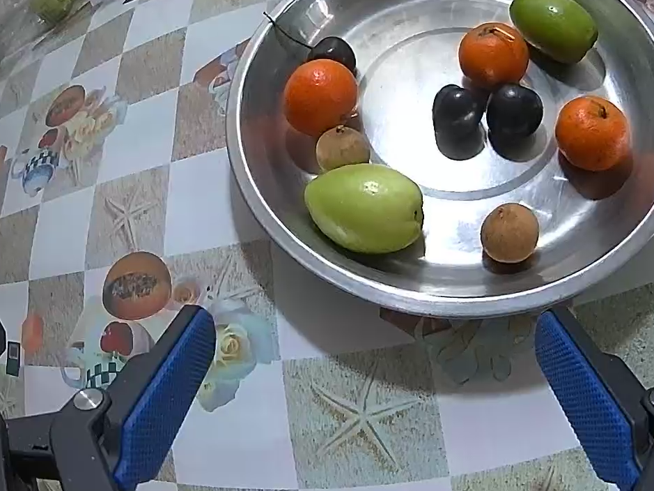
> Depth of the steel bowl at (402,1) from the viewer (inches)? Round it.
10
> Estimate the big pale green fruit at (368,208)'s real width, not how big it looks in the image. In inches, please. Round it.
2
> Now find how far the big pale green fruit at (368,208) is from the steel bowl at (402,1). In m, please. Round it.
0.16
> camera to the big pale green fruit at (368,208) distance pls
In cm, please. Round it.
17
